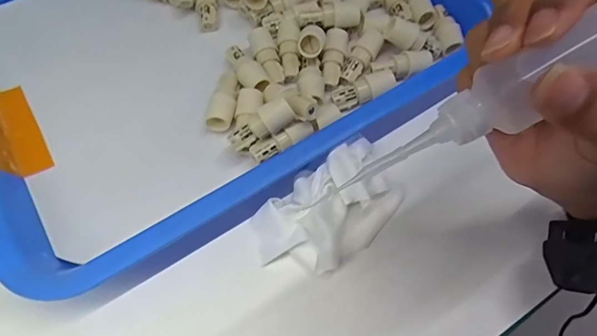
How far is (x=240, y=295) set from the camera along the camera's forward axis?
28.9 centimetres

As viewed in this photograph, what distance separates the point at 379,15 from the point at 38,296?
0.349m

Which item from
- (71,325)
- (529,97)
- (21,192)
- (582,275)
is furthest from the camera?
(21,192)

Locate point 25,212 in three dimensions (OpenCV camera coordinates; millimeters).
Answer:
(-194, 32, 285)

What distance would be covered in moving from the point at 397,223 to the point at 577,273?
113 millimetres

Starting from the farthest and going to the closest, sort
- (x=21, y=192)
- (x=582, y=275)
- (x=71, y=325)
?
(x=21, y=192) > (x=71, y=325) > (x=582, y=275)

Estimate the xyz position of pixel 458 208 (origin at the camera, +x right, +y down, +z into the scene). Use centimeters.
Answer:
(12.3, 3.1, 30.8)

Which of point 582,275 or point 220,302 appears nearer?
point 582,275

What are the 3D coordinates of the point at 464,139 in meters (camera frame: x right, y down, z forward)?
(0.068, -0.012, 0.164)

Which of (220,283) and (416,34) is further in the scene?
(416,34)

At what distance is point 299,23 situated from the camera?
1.159ft

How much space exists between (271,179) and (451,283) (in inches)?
5.93

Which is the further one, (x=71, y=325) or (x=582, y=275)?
(x=71, y=325)

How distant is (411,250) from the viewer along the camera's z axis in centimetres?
29.8

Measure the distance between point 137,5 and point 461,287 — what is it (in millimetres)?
382

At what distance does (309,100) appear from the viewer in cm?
30.8

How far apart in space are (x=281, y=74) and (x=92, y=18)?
0.651 ft

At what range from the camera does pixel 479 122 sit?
6.27 inches

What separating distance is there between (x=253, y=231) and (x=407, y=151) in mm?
156

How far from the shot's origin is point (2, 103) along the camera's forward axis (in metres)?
0.335

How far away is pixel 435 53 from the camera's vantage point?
1.193ft

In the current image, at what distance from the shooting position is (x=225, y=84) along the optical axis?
0.334m

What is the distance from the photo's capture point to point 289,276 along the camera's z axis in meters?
0.290
